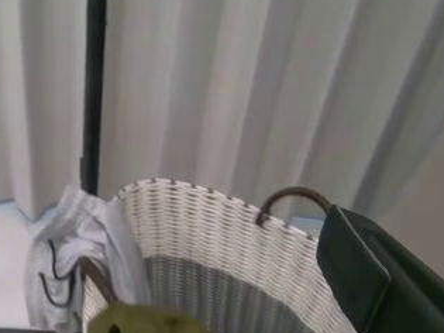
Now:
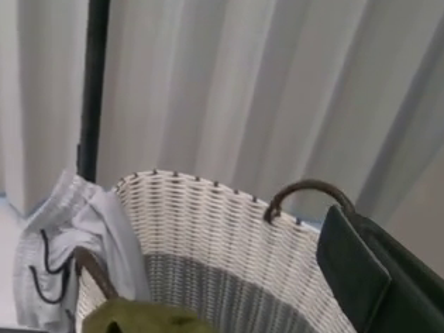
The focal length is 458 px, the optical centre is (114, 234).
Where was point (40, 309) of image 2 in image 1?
[49, 312]
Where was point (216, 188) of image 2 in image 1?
[211, 194]
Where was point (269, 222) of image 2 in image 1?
[261, 225]
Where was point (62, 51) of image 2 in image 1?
[65, 62]
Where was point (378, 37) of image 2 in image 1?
[370, 38]
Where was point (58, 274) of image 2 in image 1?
[65, 280]
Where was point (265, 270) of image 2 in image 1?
[259, 270]
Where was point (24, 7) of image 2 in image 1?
[27, 22]
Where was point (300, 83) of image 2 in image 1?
[296, 85]
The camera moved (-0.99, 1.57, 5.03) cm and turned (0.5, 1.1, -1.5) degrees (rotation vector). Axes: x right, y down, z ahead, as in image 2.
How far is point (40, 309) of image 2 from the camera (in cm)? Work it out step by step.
In image 1: (49, 312)
Lens distortion: small
Without the rotation = (49, 312) rotated by (-0.5, -1.1, 1.5) degrees = (38, 315)
Shift in y = 315 - 309 = 6 px, too small to triangulate
Depth: about 56.7 cm
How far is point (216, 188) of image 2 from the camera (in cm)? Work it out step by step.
In image 1: (211, 194)
Lens distortion: small
Without the rotation = (211, 194) rotated by (-0.5, -1.1, 1.5) degrees = (203, 201)
Shift in x = 203 - 216 = -13 px
Pixels from centre = 203 - 114 = 89 px
Depth = (focal length * move right - pixels from centre * move ahead) / shift = (458 * (-0.99) - 89 * 5.03) / (-13) = (-453.42 - 447.67) / (-13) = -901.09 / (-13) = 69.3 cm
